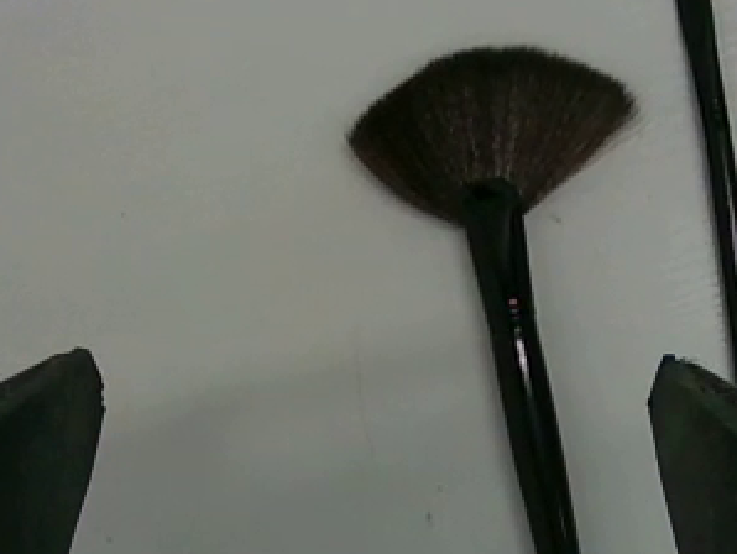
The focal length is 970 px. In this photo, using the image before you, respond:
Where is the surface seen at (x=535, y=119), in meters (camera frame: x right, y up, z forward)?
(0.047, 0.045, 0.272)

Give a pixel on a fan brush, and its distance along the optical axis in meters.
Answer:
[518, 364], 0.267 meters

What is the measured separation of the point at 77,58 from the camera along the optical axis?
314 mm

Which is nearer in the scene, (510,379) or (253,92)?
(510,379)

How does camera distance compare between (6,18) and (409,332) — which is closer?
(409,332)

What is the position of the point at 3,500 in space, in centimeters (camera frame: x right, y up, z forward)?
(-4.3, -2.7, 11.8)

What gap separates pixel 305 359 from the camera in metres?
0.289

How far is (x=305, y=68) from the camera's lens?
0.295 m

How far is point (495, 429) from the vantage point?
27.4 centimetres

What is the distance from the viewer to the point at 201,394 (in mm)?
297

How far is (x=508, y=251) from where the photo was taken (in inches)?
10.58

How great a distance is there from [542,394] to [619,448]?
0.026m

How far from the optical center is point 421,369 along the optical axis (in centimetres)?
28.1

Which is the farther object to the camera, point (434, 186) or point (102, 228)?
point (102, 228)

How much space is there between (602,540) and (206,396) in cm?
12.3

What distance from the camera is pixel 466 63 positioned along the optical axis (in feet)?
0.920

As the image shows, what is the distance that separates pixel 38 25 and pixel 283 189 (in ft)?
0.334

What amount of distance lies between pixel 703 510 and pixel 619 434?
0.476ft
